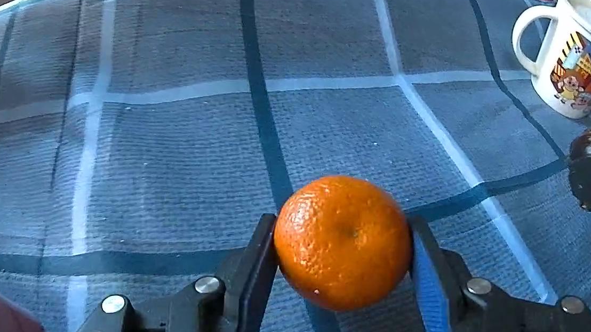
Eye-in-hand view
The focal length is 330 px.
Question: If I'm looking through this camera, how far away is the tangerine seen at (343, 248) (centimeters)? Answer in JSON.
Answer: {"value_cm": 9}

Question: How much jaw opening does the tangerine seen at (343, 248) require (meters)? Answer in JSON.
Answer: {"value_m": 0.04}

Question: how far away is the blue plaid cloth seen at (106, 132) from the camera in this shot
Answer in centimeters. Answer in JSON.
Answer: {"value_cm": 15}

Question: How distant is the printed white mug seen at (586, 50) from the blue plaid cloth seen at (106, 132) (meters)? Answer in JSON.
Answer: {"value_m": 0.34}

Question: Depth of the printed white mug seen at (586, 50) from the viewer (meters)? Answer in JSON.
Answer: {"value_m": 0.20}

